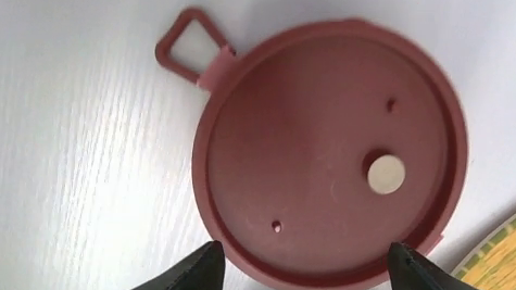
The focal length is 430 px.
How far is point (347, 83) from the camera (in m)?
0.213
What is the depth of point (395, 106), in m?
0.221
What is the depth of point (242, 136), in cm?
20.9
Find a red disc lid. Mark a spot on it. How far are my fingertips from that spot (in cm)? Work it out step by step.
Where the fingertips would meet: pixel (309, 254), depth ≈ 14.9 cm
Red disc lid: pixel (330, 154), depth ≈ 22.3 cm
Ahead = object depth - fingertip depth = 22.3 - 14.9 = 7.4 cm
Right of the fingertips ≈ 1.0 cm
Down from the fingertips ≈ -4.3 cm
Distance = √(ahead² + right² + down²) = √(7.4² + 1.0² + (-4.3)²) = 8.6 cm
